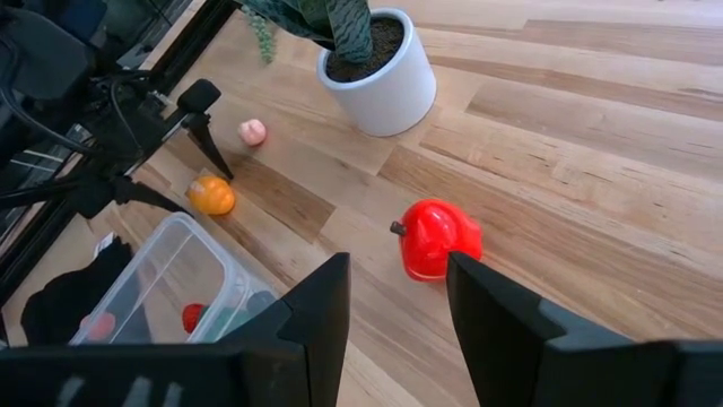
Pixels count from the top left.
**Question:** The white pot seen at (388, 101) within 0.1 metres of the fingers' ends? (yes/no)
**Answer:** No.

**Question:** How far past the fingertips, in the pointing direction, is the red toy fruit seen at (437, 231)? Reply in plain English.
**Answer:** The gripper's remaining advance to be level with the red toy fruit seen at (437, 231) is 0.129 metres.

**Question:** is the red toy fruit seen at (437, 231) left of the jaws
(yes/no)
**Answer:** No.

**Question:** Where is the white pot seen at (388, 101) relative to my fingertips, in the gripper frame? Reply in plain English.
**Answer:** The TCP reaches the white pot seen at (388, 101) after a tool-frame translation of 0.007 metres right, 0.028 metres up and 0.239 metres forward.

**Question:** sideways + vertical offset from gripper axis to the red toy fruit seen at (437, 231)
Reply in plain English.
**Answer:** To center the red toy fruit seen at (437, 231) on the tool axis, the gripper moves 0.036 metres right and 0.047 metres down.

